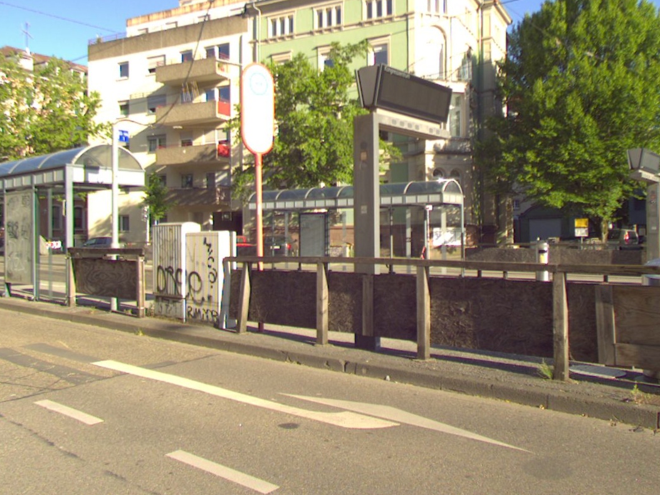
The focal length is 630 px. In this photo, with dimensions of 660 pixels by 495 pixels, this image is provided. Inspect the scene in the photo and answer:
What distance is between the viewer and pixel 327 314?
7.33 metres

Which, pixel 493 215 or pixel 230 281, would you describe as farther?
pixel 493 215

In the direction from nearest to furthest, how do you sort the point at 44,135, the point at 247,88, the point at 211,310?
the point at 247,88 → the point at 211,310 → the point at 44,135

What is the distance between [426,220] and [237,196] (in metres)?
22.7

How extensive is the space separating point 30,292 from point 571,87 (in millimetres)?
27222

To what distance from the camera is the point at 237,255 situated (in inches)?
351

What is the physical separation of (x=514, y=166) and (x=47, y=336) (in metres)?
24.9

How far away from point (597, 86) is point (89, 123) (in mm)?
35668

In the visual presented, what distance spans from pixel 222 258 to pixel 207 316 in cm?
88

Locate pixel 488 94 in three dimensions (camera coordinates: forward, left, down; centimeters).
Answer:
(4002, -1021, -961)

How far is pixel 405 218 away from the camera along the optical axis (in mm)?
35763

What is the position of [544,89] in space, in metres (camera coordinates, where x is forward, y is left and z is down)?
(30.55, -10.51, -7.56)

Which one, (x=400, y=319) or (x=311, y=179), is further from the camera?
(x=311, y=179)

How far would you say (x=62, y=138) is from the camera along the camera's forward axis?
140ft

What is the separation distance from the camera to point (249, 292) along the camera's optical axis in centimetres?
831

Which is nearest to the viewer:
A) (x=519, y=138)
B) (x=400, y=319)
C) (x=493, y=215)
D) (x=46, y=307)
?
(x=400, y=319)

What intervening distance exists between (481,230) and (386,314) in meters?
34.6

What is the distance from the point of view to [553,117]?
2942 centimetres

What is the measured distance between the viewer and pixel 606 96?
27801 millimetres

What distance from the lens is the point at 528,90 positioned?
33685 millimetres

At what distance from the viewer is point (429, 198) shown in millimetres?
18767

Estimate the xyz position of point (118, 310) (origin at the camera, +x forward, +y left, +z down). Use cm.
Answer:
(1069, 362, 104)
